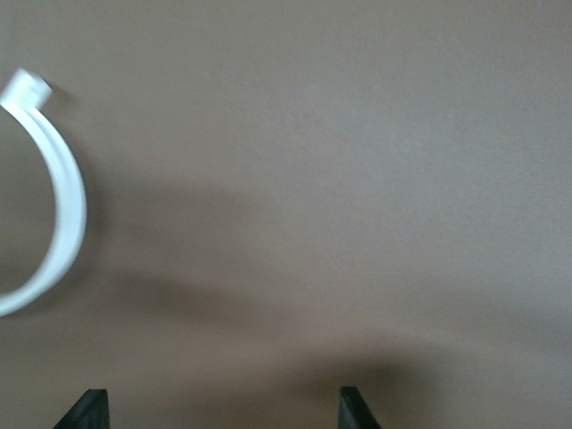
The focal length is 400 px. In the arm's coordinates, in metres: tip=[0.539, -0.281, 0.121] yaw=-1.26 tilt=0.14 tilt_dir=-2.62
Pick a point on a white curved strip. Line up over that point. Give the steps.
White curved strip: at (26, 92)
Going straight down, the gripper lands at: (230, 294)
Error right in the image ~ -0.120 m
Error up in the image ~ 0.139 m
Image right, in the arm's axes = (cos(yaw), sin(yaw)) = (cos(-1.26), sin(-1.26)) = (0.306, -0.952)
Image up, in the arm's axes = (-sin(yaw), cos(yaw)) = (0.952, 0.306)
Move = error right * image right + error up * image up = -0.120 * (0.306, -0.952) + 0.139 * (0.952, 0.306) = (0.096, 0.157) m
New position = tip + move = (0.539, -0.281) + (0.096, 0.157) = (0.635, -0.124) m
Length of the move = sqrt(0.096**2 + 0.157**2) = 0.184 m
Lined up to begin with (within 0.02 m)? 0.184 >= 0.02, so no
